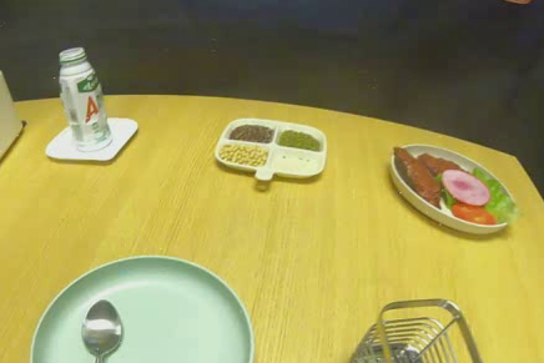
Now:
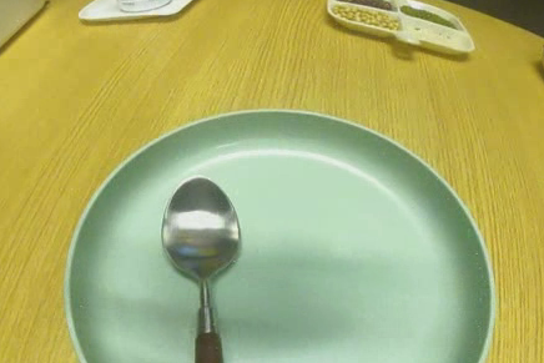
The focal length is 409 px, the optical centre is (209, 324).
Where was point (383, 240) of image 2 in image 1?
[203, 329]
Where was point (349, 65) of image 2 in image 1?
[219, 204]
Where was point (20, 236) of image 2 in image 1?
[6, 324]
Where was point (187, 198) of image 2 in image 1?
[96, 312]
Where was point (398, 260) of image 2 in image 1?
[209, 340]
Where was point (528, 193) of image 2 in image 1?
[327, 287]
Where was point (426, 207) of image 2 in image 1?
[230, 308]
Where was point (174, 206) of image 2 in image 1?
[88, 316]
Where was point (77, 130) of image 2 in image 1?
[41, 257]
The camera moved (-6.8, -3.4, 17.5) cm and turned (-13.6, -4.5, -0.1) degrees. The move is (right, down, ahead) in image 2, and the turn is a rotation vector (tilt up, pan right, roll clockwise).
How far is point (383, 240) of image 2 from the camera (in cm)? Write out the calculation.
In image 1: (203, 329)
Lens distortion: too large to triangulate
Depth by eye ≈ 19.9 cm
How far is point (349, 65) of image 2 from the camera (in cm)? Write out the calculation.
In image 1: (219, 204)
Lens distortion: too large to triangulate
Depth by eye ≈ 26.3 cm
